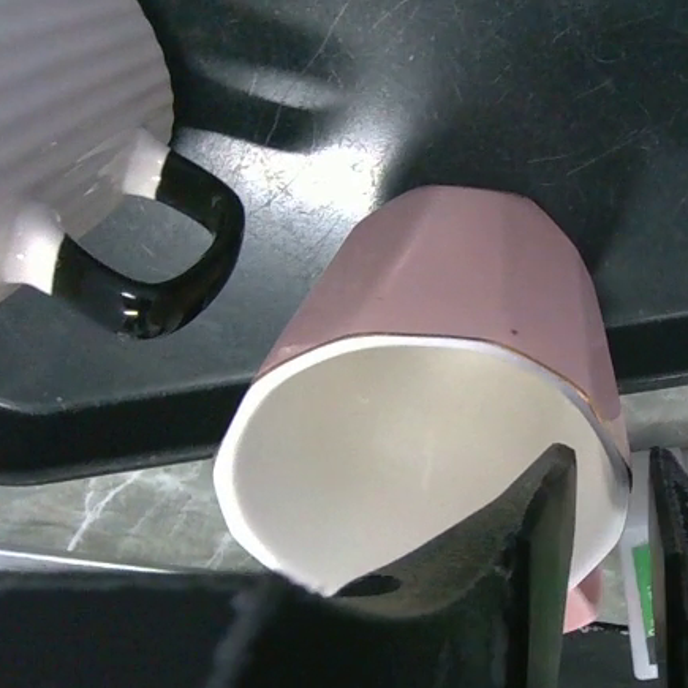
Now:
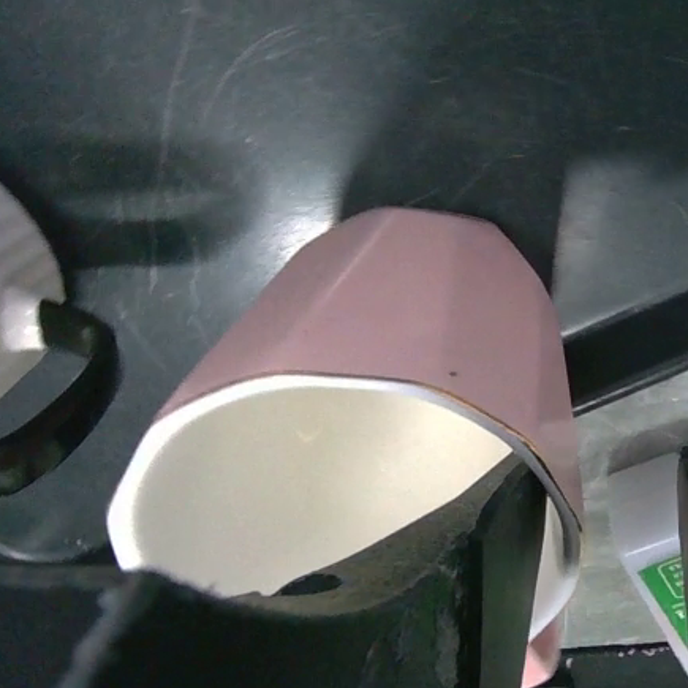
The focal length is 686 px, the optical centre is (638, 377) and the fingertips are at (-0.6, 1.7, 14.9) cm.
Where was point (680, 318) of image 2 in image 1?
out of view
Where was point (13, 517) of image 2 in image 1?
[6, 358]
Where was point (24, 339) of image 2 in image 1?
[144, 186]
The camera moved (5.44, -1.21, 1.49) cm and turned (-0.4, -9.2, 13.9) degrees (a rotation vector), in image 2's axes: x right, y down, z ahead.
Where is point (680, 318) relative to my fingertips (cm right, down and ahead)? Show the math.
In image 1: out of view, so can't triangulate
Depth by eye ≈ 22.6 cm
Right of the camera = (x - centre x) * depth / focal length = (680 - 638) * 22.6 / 686 = 1.4 cm
Down from the camera = (y - centre y) * depth / focal length = (318 - 377) * 22.6 / 686 = -1.9 cm
Offset = (right, down, depth) - fingertips = (1.4, -1.9, 22.6) - (-0.6, 1.7, 14.9) = (2.0, -3.6, 7.7) cm
Between the fingers? no
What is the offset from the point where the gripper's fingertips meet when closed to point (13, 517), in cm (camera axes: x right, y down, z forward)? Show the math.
In image 1: (6, 358)
Lens distortion: small
Without the rotation = (6, 358) rotated by (0.4, 9.2, -13.9) degrees = (195, 478)
Shift in x = 195 - 13 = 182 px
Pixels from centre = 195 - 638 = -443 px
Depth = (focal length * move right - pixels from centre * move ahead) / shift = (686 * 5.44 - (-443) * 1.49) / 182 = (3731.84 - (-660.07)) / 182 = 4391.91 / 182 = 24.1 cm
Right of the camera ≈ -22.3 cm
Down from the camera ≈ 5.0 cm
Offset = (right, down, depth) - fingertips = (-22.3, 5.0, 24.1) - (-0.6, 1.7, 14.9) = (-21.7, 3.3, 9.2) cm
Between the fingers? no
